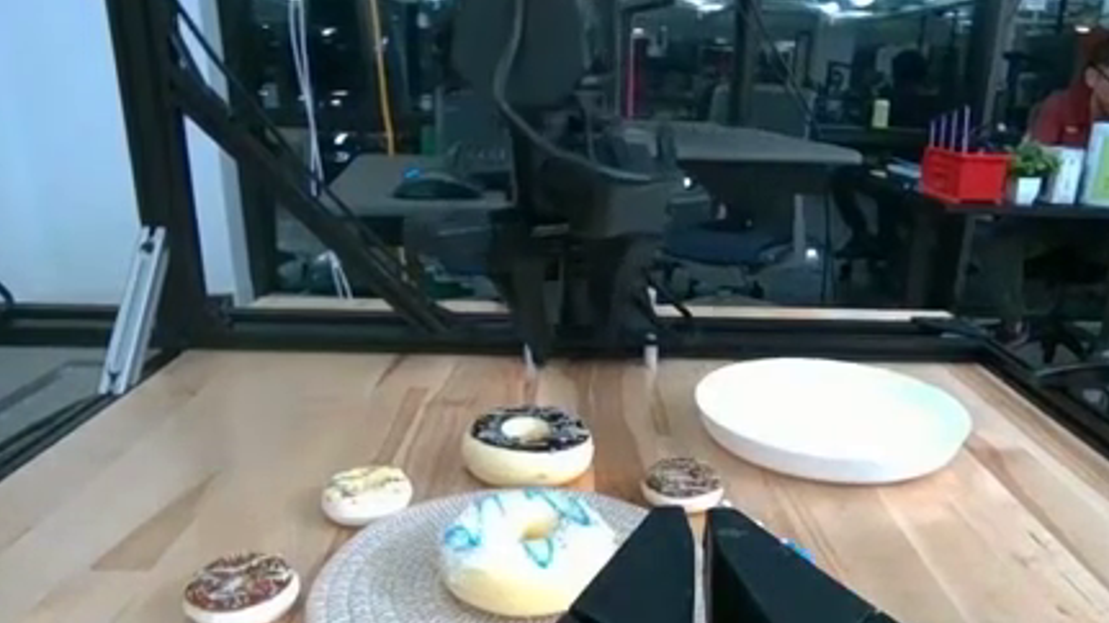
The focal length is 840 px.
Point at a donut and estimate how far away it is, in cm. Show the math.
Pixel: (526, 446)
Endpoints: (464, 446), (593, 446)
Size in the image = 593 − 464 = 129 px
Actual size ≈ 8.0 cm
Depth = focal length × actual size / size in the image = 840 × 8.0 / 129 = 52.1 cm
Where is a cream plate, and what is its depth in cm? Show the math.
Pixel: (829, 420)
Endpoints: (699, 405), (967, 438)
Size in the image = √((967 − 699)² + (438 − 405)²) = 270 px
Actual size ≈ 18.1 cm
Depth = focal length × actual size / size in the image = 840 × 18.1 / 270 = 56.3 cm
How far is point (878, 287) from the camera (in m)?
3.164
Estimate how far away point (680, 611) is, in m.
0.076
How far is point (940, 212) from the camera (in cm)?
233.5
